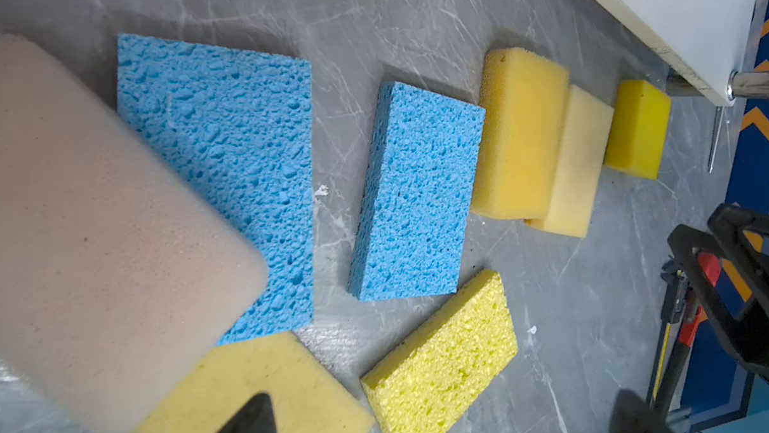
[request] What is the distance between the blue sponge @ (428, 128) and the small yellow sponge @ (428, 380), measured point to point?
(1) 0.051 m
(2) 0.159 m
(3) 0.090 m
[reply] (2) 0.159 m
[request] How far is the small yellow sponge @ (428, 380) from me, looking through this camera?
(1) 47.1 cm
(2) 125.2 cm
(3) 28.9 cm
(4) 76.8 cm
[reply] (3) 28.9 cm
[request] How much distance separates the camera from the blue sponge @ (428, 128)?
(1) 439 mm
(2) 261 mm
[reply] (2) 261 mm
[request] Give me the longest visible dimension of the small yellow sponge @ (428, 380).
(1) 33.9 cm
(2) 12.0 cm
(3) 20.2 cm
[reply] (2) 12.0 cm
